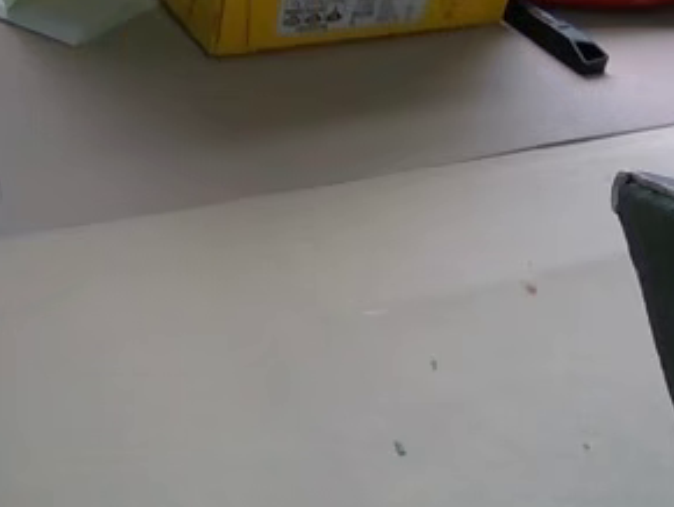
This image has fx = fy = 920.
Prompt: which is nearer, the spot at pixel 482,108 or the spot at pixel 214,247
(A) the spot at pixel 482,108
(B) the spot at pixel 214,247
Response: (B) the spot at pixel 214,247

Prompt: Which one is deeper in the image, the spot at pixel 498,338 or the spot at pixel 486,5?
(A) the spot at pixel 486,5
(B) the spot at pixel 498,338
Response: (A) the spot at pixel 486,5

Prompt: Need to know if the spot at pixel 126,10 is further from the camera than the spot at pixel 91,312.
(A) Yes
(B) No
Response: (A) Yes

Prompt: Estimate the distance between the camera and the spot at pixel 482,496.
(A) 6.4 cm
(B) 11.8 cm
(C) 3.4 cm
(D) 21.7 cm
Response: (D) 21.7 cm

